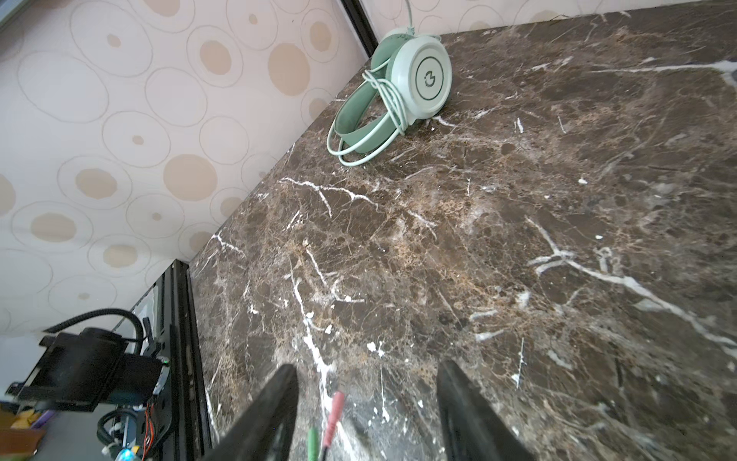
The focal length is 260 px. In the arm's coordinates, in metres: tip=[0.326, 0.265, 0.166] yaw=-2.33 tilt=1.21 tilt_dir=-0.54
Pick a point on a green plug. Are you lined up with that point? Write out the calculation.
Green plug: at (313, 445)
Where the gripper would land, going straight down: (464, 414)
Gap right in the image ≈ -0.145 m
Gap up in the image ≈ -0.015 m
Image right, in the arm's axes = (cos(yaw), sin(yaw)) = (cos(-2.33), sin(-2.33)) = (-0.688, -0.725)
Image up, in the arm's axes = (-sin(yaw), cos(yaw)) = (0.725, -0.688)
Move = gap right × image right + gap up × image up = -0.145 × (-0.688, -0.725) + (-0.015) × (0.725, -0.688) = (0.089, 0.115) m
New position = tip + move = (0.326, 0.265) + (0.089, 0.115) = (0.415, 0.380) m
Distance to move = √(0.089² + 0.115²) = 0.145 m
Lined up (within 0.02 m)? 0.145 ≥ 0.02, so no
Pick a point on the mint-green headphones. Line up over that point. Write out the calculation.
Mint-green headphones: at (398, 87)
Where the gripper would land, going straight down: (464, 414)
Gap right in the image ≈ 0.013 m (measured parallel to the ground, though from here the point appears left of the landing spot)
Gap up in the image ≈ 0.344 m
Image right, in the arm's axes = (cos(yaw), sin(yaw)) = (cos(-2.33), sin(-2.33)) = (-0.688, -0.725)
Image up, in the arm's axes = (-sin(yaw), cos(yaw)) = (0.725, -0.688)
Move = gap right × image right + gap up × image up = 0.013 × (-0.688, -0.725) + 0.344 × (0.725, -0.688) = (0.240, -0.246) m
New position = tip + move = (0.326, 0.265) + (0.240, -0.246) = (0.566, 0.019) m
Distance to move = √(0.240² + (-0.246)²) = 0.344 m
Lined up before moving (within 0.02 m)? 0.344 ≥ 0.02, so no
